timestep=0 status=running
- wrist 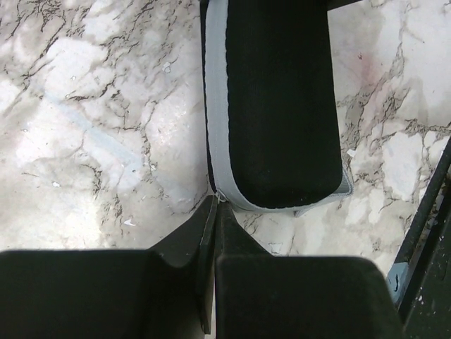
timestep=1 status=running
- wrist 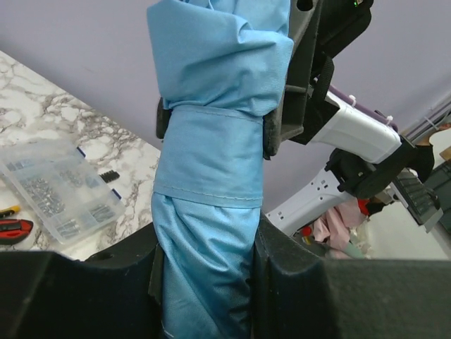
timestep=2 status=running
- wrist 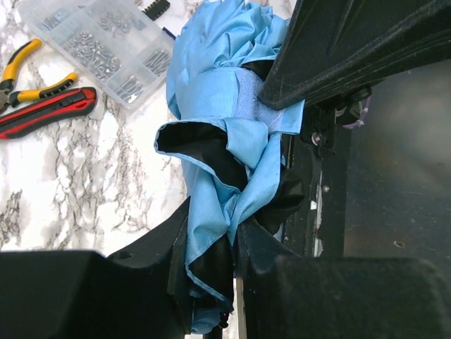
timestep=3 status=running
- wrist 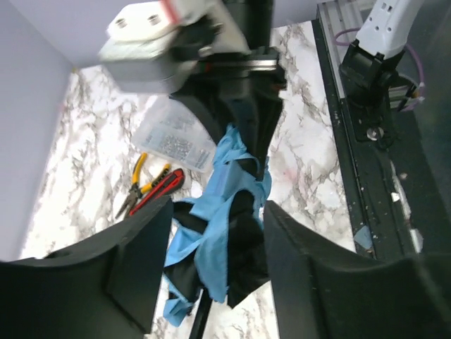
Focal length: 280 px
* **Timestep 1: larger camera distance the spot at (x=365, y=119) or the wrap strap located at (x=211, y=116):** The spot at (x=365, y=119)
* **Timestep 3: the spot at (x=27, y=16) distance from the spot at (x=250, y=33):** 81.0 centimeters
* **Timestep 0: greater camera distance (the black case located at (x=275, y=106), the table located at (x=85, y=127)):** The table
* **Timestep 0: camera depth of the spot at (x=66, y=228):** 15.4 centimeters
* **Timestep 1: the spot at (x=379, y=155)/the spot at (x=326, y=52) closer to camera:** The spot at (x=326, y=52)
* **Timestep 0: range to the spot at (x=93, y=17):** 17.4 centimeters
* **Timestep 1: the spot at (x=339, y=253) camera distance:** 94.9 centimeters
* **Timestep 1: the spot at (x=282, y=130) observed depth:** 15.2 centimeters
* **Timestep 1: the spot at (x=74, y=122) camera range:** 66.6 centimeters
